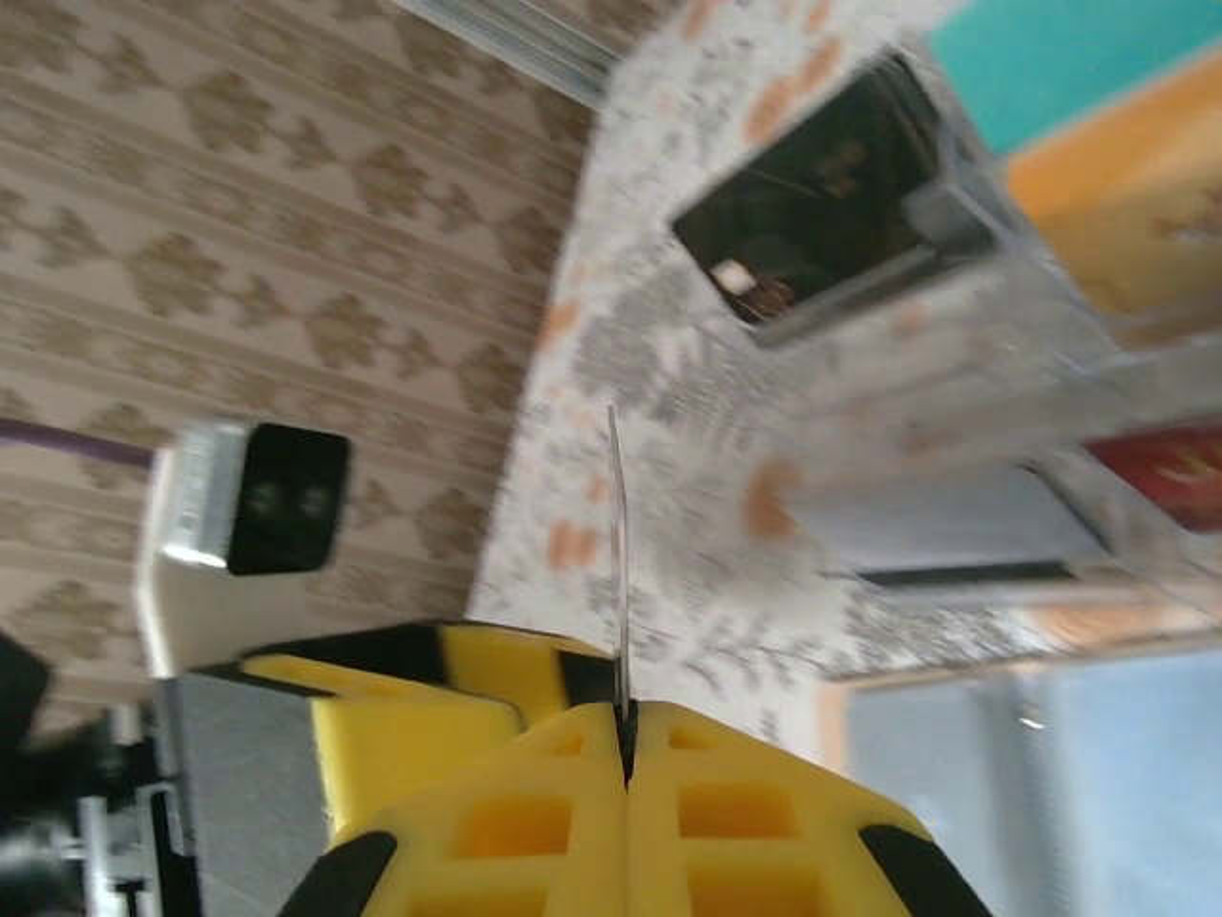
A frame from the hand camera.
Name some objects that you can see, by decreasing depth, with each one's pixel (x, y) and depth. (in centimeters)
1. grey smartphone: [1005, 522]; 20.0 cm
2. red box: [1179, 469]; 16.5 cm

